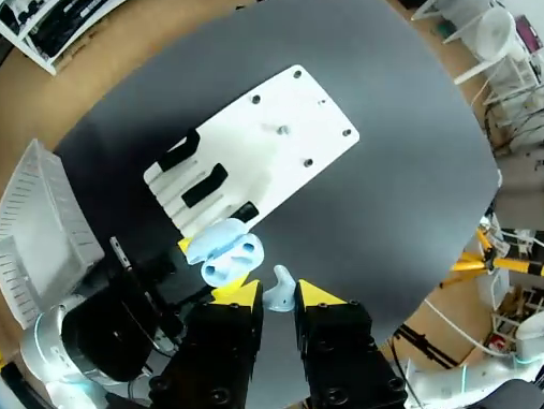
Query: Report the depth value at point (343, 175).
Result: Approximately 12.9 in.
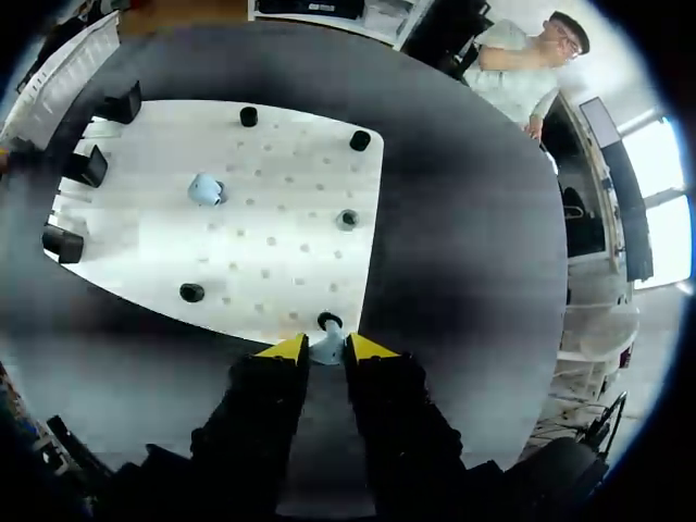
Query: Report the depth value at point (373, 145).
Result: Approximately 6.2 in.
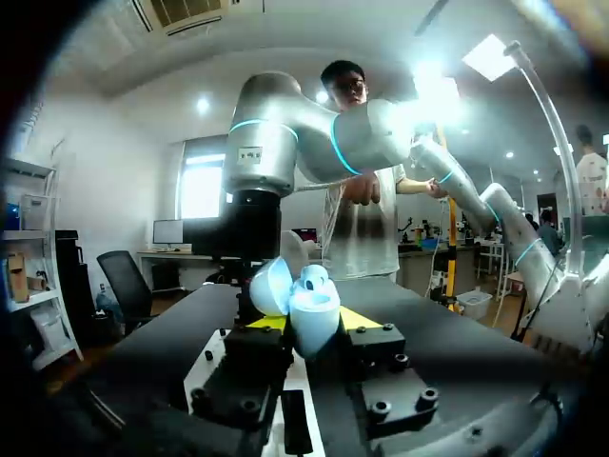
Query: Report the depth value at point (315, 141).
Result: Approximately 10.6 in.
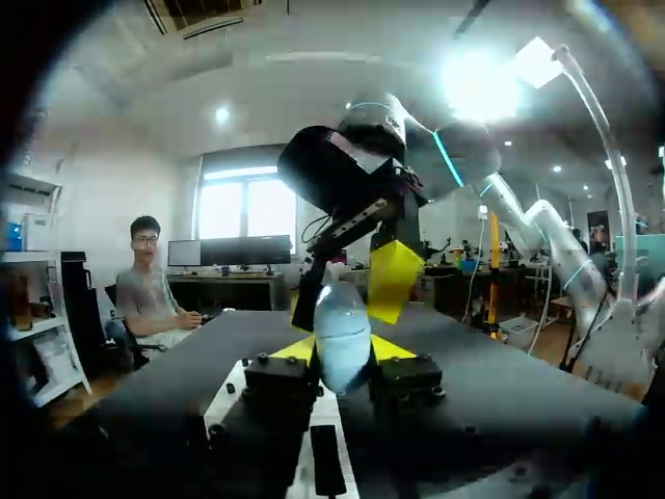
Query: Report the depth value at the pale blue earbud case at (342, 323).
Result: Approximately 3.8 in.
